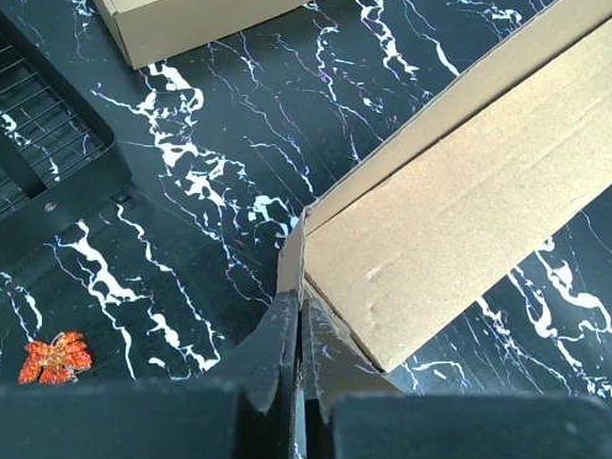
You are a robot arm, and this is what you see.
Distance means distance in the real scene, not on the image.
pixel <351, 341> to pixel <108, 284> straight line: 236 millimeters
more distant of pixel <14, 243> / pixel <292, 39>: pixel <292, 39>
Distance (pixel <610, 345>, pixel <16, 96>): 522 millimeters
